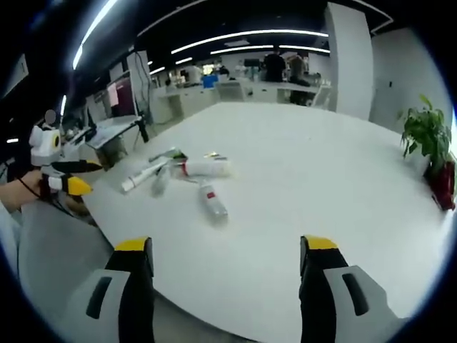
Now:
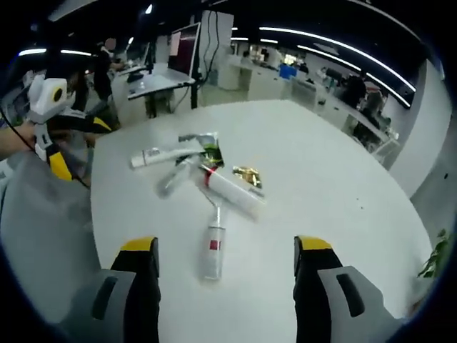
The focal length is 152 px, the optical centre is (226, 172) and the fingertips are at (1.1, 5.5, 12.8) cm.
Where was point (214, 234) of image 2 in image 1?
[207, 190]
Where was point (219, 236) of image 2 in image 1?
[210, 189]
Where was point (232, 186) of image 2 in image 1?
[203, 163]
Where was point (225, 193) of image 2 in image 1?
[200, 171]
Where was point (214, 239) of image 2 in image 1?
[208, 192]
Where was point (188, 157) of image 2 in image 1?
[164, 165]
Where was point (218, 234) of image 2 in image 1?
[209, 189]
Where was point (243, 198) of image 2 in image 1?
[214, 166]
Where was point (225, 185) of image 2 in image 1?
[199, 165]
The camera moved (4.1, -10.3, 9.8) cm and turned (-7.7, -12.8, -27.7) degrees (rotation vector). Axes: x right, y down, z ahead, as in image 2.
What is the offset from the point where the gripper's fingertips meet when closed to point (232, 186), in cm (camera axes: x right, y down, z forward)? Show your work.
In image 1: (203, 163)
Lens distortion: small
Corrected for the turn = (203, 163) rotated by (7.7, 12.8, 27.7) degrees = (248, 141)
Disparity in y = 141 - 186 = -45 px
Pixels from centre = 141 - 172 = -31 px
Depth = (focal length * move down - pixels from centre * move ahead) / disparity = (152 * (-10.3) - (-31) * 9.8) / (-45) = (-1565.6 - (-303.8)) / (-45) = -1261.8 / (-45) = 28.0 cm
Right of the camera = (x - centre x) * depth / focal length = (232 - 226) * 28.0 / 152 = 1.1 cm
Down from the camera = (y - centre y) * depth / focal length = (186 - 172) * 28.0 / 152 = 2.6 cm
From the fingertips = (right, down, depth) - fingertips = (1.1, 2.6, 28.0) - (1.1, 5.5, 12.8) = (0.0, -2.9, 15.2) cm
If I closed now, would that point be between the fingertips? no
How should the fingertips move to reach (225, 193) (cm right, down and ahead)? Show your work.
In image 1: (200, 171)
Lens distortion: small
Corrected for the turn = (200, 171) rotated by (7.7, 12.8, 27.7) degrees = (241, 147)
Disparity in y = 147 - 193 = -46 px
Pixels from centre = 147 - 172 = -25 px
Depth = (focal length * move down - pixels from centre * move ahead) / disparity = (152 * (-10.3) - (-25) * 9.8) / (-46) = (-1565.6 - (-245)) / (-46) = -1320.6 / (-46) = 28.7 cm
Right of the camera = (x - centre x) * depth / focal length = (225 - 226) * 28.7 / 152 = -0.2 cm
Down from the camera = (y - centre y) * depth / focal length = (193 - 172) * 28.7 / 152 = 4.0 cm
From the fingertips = (right, down, depth) - fingertips = (-0.2, 4.0, 28.7) - (1.1, 5.5, 12.8) = (-1.3, -1.5, 15.9) cm
If I closed now, would that point be between the fingertips? no
